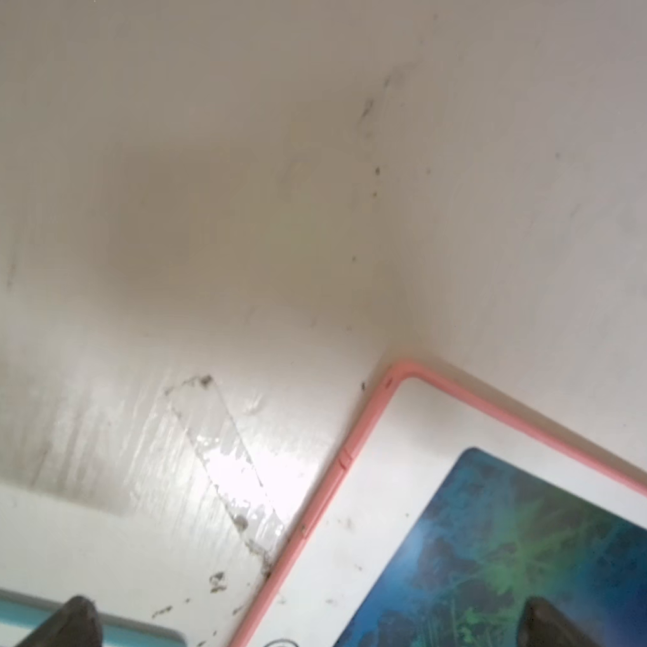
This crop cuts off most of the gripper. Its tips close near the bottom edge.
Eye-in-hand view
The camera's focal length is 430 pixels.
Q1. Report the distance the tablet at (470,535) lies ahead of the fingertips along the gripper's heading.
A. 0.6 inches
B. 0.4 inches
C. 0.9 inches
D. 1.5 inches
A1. D.

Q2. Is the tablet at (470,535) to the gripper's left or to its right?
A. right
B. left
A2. A.

